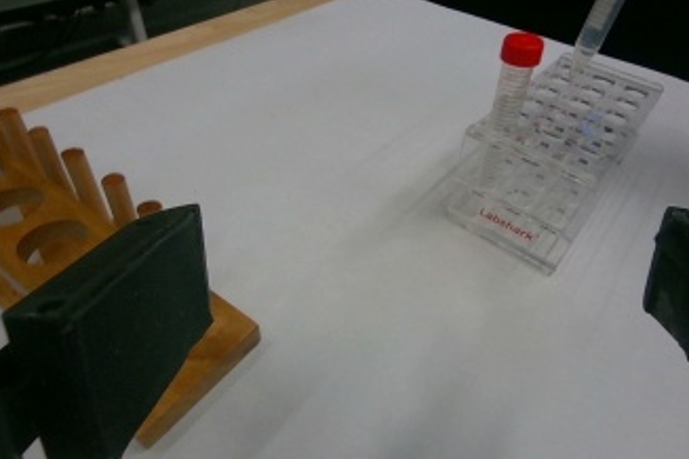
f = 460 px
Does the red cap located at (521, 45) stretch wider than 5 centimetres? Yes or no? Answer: no
